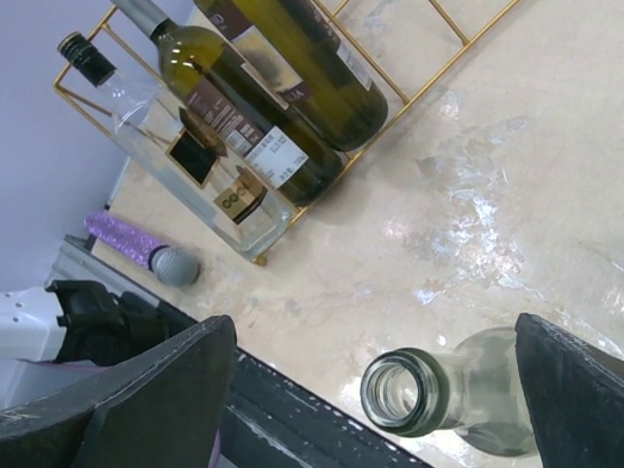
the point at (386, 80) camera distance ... 58.5 centimetres
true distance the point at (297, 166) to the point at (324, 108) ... 7.9 centimetres
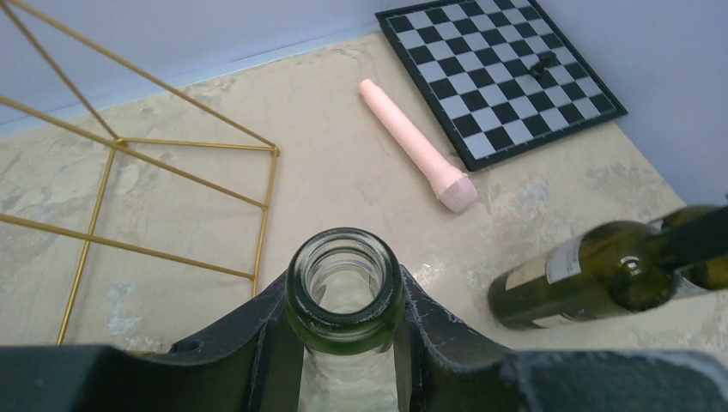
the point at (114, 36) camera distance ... 45.4 centimetres
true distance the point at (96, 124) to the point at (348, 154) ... 33.0 centimetres
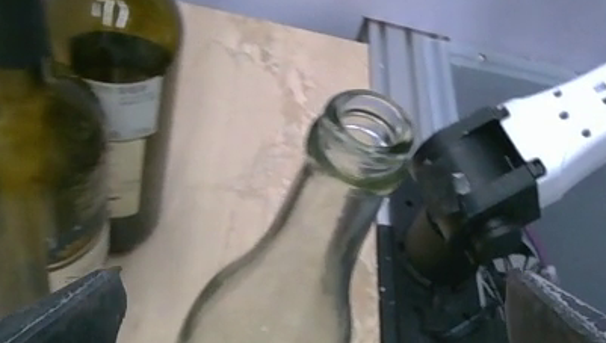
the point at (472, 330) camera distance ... 48.0 centimetres
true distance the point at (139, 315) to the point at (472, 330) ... 24.1 centimetres
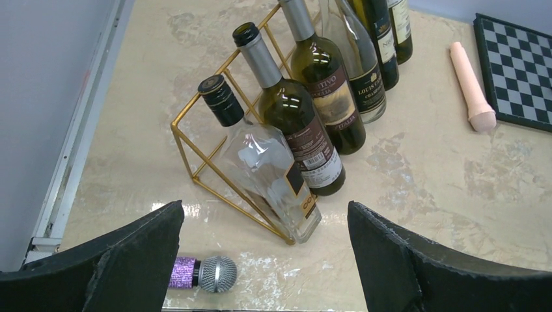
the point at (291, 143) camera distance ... 36.8 centimetres
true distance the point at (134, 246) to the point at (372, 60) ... 44.7 centimetres
